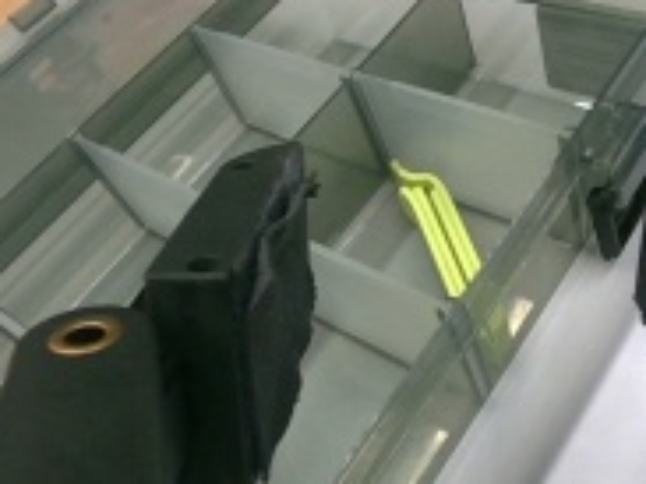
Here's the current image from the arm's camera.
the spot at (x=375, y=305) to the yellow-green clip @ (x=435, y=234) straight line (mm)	35
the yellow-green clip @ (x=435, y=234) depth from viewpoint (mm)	194
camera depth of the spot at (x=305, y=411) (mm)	191
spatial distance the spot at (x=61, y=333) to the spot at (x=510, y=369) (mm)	122
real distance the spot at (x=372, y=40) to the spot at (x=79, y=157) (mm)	103
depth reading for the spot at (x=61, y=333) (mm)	80
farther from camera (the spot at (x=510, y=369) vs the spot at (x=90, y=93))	spot at (x=90, y=93)
